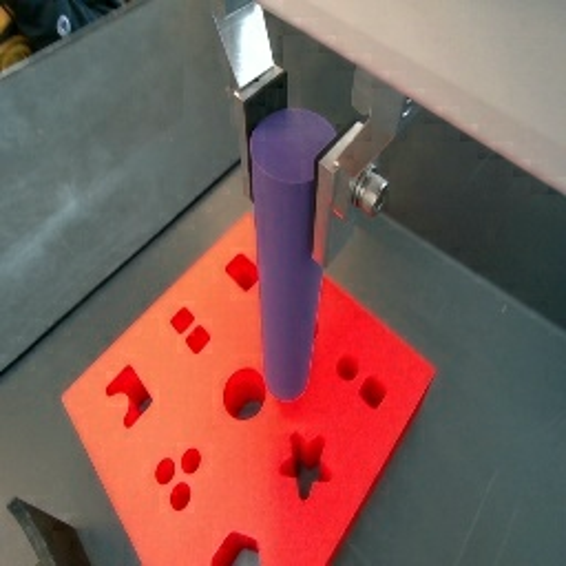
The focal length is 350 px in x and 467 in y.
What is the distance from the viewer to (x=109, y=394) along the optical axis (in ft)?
0.982

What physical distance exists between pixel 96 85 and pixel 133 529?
390 mm

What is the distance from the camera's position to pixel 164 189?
0.459m

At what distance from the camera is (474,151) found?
0.332m

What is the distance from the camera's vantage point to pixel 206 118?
49.5 centimetres

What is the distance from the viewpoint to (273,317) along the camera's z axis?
0.553 feet

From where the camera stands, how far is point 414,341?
0.347 m

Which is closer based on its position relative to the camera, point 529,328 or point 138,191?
point 529,328

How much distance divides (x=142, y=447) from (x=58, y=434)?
123 mm

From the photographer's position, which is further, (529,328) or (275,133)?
(529,328)

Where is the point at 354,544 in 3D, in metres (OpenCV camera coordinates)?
(0.061, 0.154, 0.267)

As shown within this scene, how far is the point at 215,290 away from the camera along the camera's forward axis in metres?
0.338

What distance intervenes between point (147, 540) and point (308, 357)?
153mm

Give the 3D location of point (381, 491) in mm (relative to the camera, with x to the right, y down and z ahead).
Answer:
(87, 130, 283)

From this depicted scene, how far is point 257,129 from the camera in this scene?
128 mm

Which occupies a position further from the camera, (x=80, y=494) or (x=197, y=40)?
(x=197, y=40)

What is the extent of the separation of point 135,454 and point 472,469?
0.898ft

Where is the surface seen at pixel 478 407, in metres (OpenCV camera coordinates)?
(0.183, 0.085, 0.309)

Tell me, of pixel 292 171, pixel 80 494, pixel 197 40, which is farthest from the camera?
pixel 197 40

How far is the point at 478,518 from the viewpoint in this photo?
0.881 feet

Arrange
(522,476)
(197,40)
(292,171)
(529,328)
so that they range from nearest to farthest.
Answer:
(292,171), (522,476), (529,328), (197,40)

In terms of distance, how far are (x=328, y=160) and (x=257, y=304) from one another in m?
0.224

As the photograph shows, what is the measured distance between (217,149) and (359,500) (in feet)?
1.295
